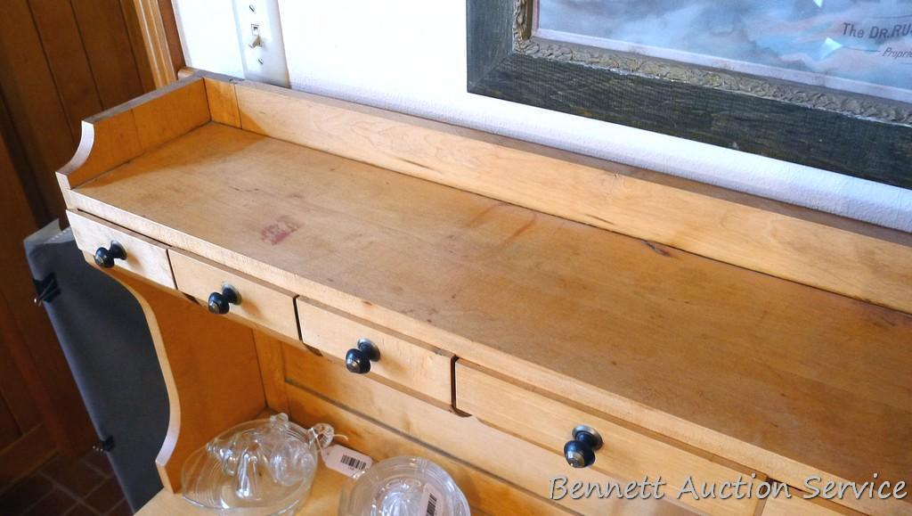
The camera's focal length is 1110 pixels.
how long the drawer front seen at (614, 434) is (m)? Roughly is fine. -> 0.22
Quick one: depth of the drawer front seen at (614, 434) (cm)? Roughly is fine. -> 73
